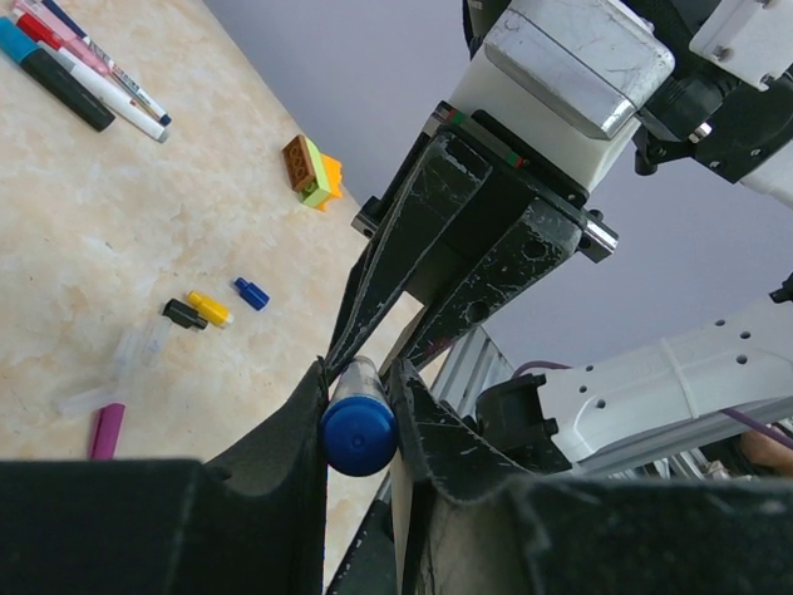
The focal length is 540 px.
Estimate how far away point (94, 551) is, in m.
0.032
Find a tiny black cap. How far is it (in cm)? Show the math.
Position in the image: (180, 313)
Edge pixels: (165, 305), (204, 327)
Apparent size = sqrt((204 - 165)^2 + (327 - 305)^2) = 45 px
Physical size ≈ 3.4 cm
Depth = focal length * physical size / apparent size = 540 * 3.4 / 45 = 40.8 cm
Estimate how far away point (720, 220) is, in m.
0.644
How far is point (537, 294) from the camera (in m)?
0.768
